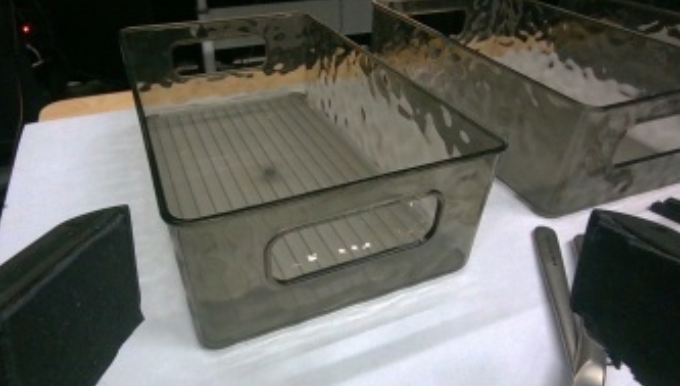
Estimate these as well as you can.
The estimated depth of the spot at pixel (342,5) from the camera is 70 inches.
From the look of it, the spot at pixel (211,148) is 14 inches from the camera.
The depth of the spot at pixel (607,19) is 19 inches.
